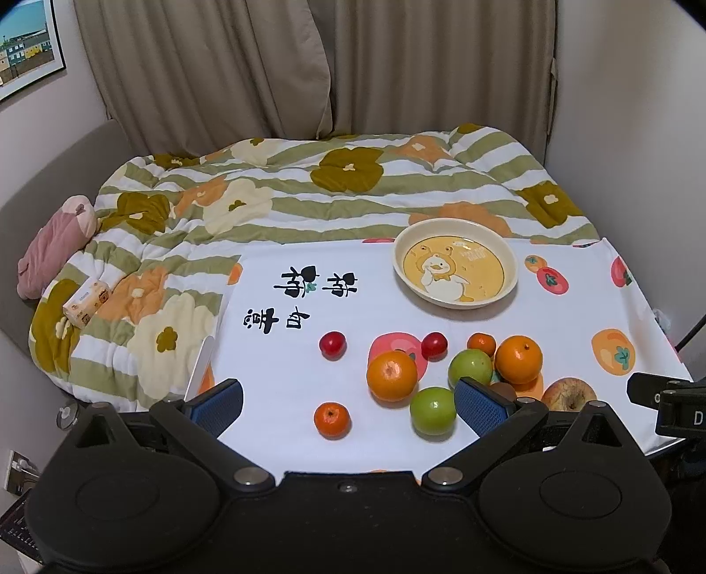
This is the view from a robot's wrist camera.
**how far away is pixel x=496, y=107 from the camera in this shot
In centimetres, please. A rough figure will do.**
121 cm.

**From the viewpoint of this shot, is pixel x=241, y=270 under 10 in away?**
No.

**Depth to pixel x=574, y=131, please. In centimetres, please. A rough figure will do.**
99 cm.

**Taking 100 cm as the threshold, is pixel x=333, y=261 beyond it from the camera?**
No.

